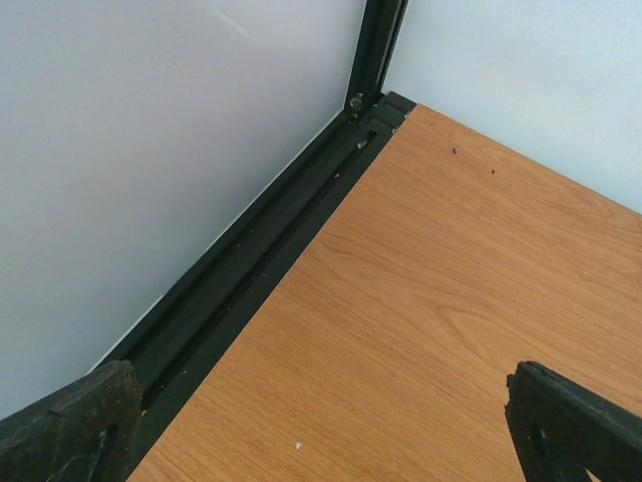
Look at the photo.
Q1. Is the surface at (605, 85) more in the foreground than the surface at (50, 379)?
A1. Nope.

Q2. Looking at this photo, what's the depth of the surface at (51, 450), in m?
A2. It's 0.066 metres away.

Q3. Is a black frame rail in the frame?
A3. Yep.

